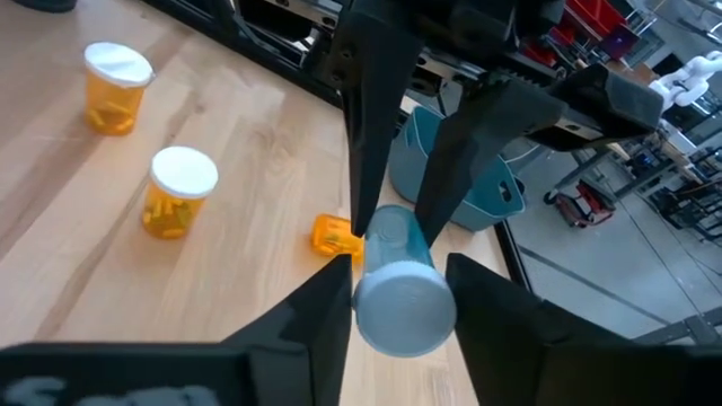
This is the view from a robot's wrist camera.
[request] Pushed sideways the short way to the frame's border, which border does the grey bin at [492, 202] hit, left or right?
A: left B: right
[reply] B: right
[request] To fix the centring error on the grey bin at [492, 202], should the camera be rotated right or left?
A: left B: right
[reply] B: right
